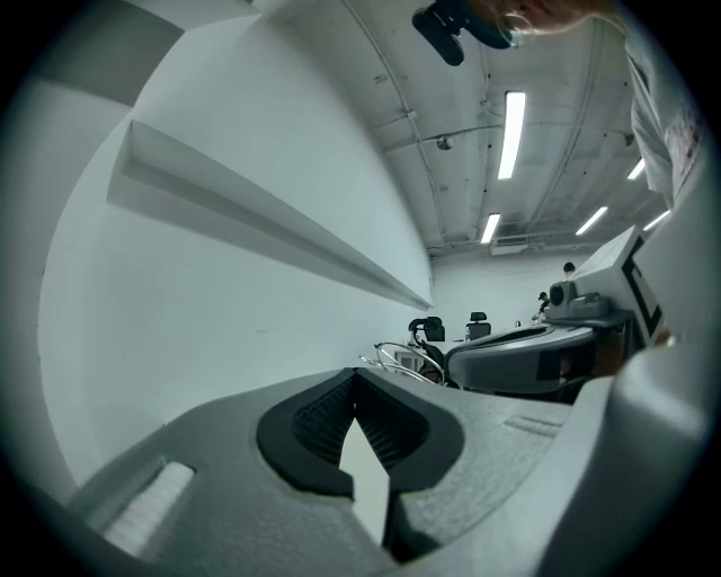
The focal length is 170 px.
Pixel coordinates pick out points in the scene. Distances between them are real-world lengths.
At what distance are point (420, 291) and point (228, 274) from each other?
258.6 cm

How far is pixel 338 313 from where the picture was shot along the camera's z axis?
3.268 feet

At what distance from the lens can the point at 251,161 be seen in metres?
0.398

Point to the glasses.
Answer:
[394,360]

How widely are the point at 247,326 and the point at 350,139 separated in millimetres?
1348

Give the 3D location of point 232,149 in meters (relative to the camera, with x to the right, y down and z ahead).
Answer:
(-0.368, -0.399, 0.337)

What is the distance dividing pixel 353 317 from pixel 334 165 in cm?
92.9

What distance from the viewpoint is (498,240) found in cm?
339.2

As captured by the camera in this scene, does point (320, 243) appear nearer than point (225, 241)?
No

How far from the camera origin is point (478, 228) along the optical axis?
3357 millimetres

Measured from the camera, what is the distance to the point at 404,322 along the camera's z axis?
7.334ft

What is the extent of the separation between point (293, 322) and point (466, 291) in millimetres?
4410

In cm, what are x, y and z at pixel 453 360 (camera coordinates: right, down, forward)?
(6.3, 4.9, 10.2)

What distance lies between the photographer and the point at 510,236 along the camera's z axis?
3.179 m

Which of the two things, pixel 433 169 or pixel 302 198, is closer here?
pixel 302 198

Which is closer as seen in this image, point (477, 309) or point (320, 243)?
point (320, 243)

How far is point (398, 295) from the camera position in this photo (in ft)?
6.795

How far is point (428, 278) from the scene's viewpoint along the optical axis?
12.164ft
